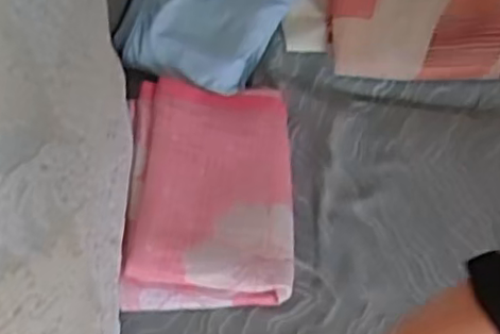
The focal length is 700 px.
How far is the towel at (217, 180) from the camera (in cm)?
83.1
